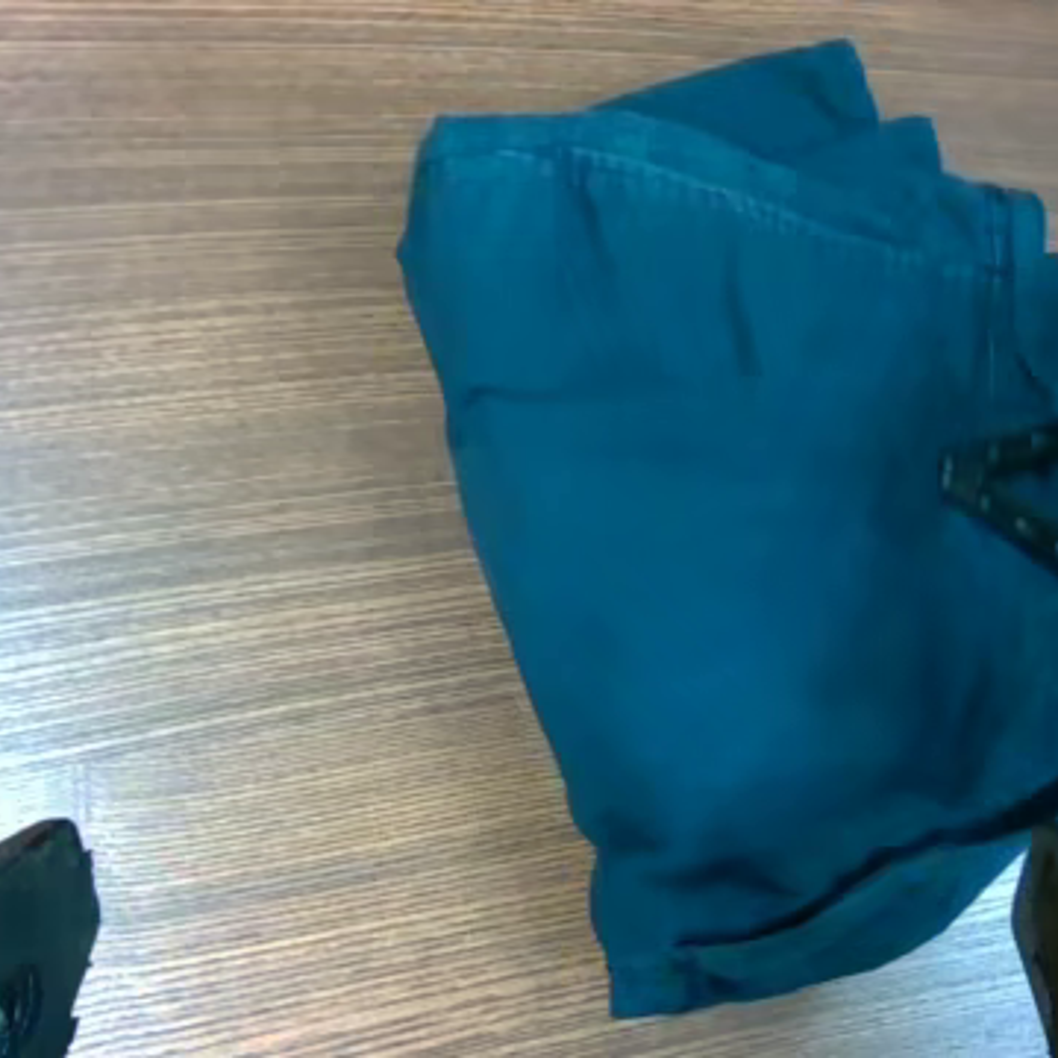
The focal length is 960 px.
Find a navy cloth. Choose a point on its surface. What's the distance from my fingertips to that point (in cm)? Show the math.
Where the fingertips would meet: at (553, 868), depth ~ 9.5 cm
Navy cloth: at (742, 310), depth ~ 33.6 cm
Forward = object depth - fingertip depth = 33.6 - 9.5 = 24.1 cm
Right of the fingertips ~ 6.4 cm
Down from the fingertips ~ -11.1 cm
Total distance = sqrt(forward**2 + right**2 + down**2) = sqrt(24.1**2 + 6.4**2 + (-11.1)**2) = 27.3 cm
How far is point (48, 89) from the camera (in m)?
0.333
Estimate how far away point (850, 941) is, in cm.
29.9
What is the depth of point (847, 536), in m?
0.336
